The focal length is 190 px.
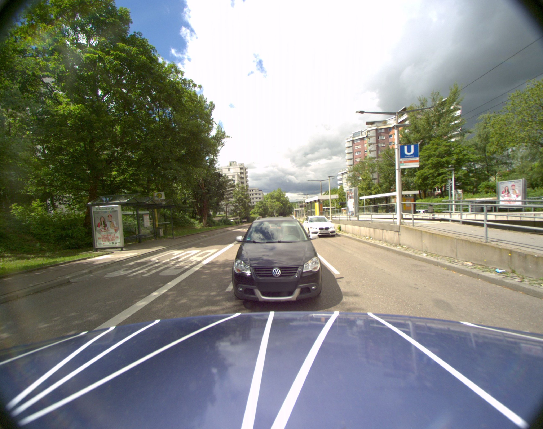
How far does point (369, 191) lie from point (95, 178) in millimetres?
53948

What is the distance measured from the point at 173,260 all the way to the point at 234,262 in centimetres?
557

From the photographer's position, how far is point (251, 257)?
3.51 m

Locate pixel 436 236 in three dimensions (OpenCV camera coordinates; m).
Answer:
(5.18, 0.62, 6.03)

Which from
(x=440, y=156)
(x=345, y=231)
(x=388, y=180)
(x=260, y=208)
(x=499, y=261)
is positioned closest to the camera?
(x=499, y=261)

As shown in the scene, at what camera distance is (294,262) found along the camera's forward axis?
11.0ft

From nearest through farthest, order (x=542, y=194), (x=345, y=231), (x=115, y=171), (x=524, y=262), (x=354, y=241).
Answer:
(x=524, y=262) → (x=354, y=241) → (x=345, y=231) → (x=115, y=171) → (x=542, y=194)

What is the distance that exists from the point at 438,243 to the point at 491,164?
57922 millimetres

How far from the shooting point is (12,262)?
325 inches

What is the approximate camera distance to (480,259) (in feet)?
14.8

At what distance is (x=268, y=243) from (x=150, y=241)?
40.0 ft

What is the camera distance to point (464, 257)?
489 cm

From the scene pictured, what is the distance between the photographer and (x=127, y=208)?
10473 mm

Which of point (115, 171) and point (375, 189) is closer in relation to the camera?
point (115, 171)

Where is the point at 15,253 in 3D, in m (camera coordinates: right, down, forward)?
(-12.20, 1.76, 9.05)

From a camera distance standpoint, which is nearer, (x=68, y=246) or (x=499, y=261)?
(x=499, y=261)

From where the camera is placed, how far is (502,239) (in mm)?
5330

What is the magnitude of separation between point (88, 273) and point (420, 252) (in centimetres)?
1070

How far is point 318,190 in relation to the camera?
150 ft

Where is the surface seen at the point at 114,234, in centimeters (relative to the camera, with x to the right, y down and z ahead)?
(-749, 87, 902)

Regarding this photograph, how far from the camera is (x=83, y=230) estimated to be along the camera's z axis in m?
11.1

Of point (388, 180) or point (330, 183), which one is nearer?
point (330, 183)

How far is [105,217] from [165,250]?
3075mm
